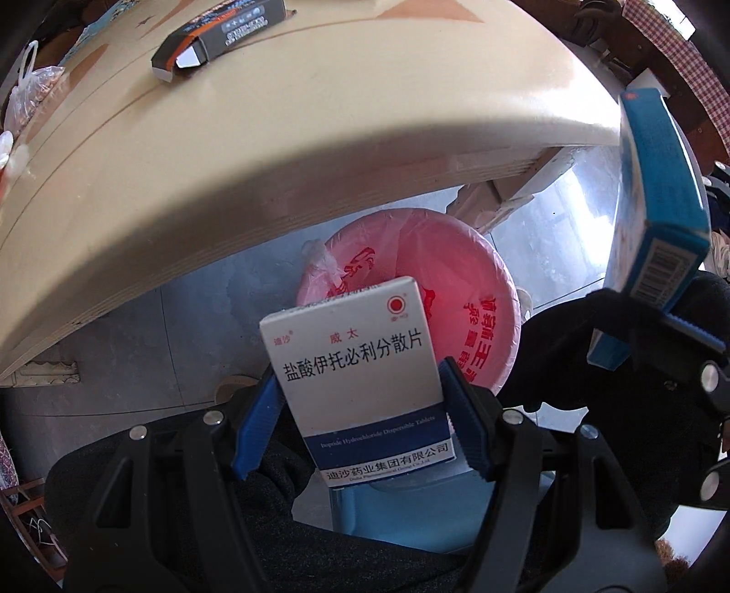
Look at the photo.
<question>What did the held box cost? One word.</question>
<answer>Unknown</answer>
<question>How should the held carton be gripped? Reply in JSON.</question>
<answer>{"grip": "opposite sides", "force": "light", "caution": "avoid crushing the cardboard"}</answer>
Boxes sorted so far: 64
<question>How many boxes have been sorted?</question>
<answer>64 boxes</answer>
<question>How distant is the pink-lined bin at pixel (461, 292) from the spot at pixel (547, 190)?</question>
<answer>51.7 centimetres</answer>
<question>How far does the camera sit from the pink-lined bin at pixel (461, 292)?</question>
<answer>40.1 centimetres</answer>
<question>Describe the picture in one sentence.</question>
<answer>A gripper holds a white and blue medicine box above a bin with a pink liner, beside a pale table, while another gripper at the right holds a blue box.</answer>
